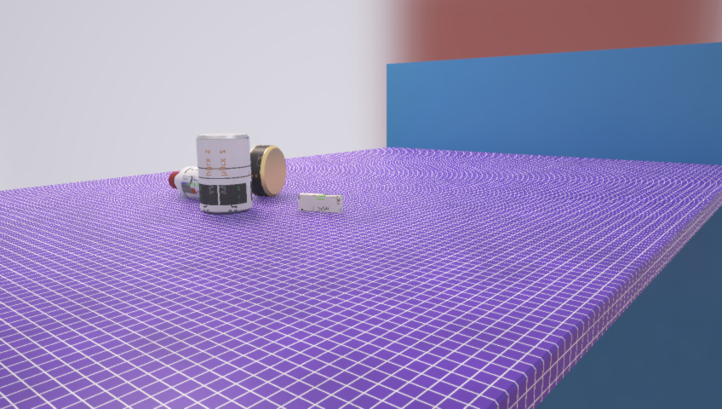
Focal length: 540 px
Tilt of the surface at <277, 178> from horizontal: 90 deg
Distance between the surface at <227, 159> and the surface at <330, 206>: 6.1 in
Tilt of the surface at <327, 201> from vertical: 0 deg
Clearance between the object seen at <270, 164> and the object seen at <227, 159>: 1.9 in
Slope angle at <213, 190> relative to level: 90 deg
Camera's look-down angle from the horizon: 11 deg
